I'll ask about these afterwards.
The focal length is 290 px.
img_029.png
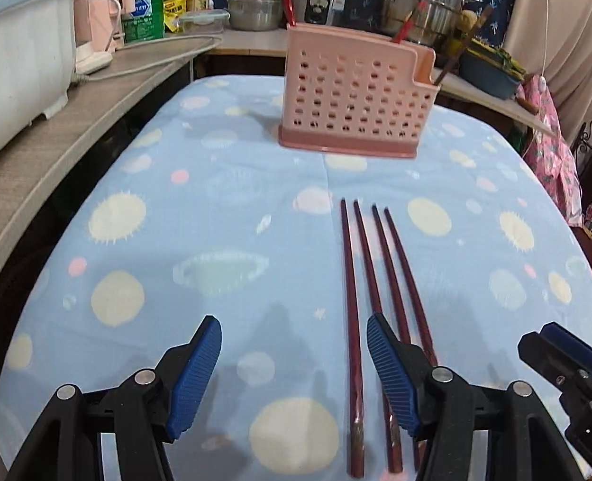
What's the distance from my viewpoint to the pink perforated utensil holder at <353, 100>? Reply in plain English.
About 11.5 inches.
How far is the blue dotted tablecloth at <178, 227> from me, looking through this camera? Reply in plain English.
Roughly 9.6 inches from the viewpoint.
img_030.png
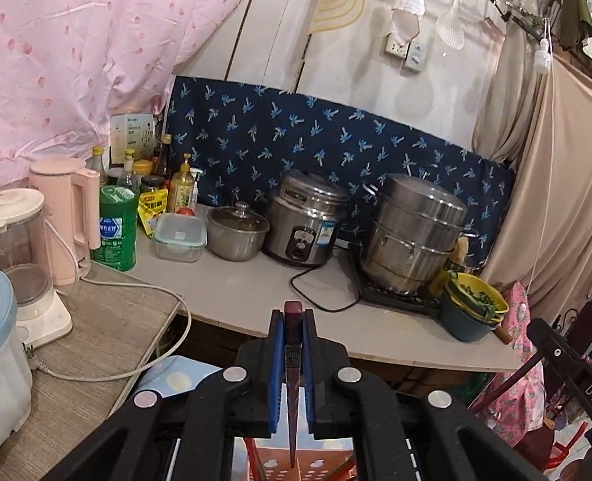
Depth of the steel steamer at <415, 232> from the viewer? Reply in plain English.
Its depth is about 29.5 inches.
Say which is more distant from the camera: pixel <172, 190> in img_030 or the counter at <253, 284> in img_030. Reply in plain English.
Pixel <172, 190> in img_030 sits farther back.
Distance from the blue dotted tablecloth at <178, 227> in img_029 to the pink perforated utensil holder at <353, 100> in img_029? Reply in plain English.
Somewhere around 8.9 inches.
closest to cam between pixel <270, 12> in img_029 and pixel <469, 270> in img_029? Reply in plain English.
I'd say pixel <469, 270> in img_029.
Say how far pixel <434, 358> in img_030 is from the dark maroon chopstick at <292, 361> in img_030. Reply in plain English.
27.7 inches
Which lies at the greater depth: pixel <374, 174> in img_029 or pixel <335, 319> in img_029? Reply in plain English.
Farther: pixel <374, 174> in img_029
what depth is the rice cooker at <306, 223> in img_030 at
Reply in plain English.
33.0 inches, roughly.
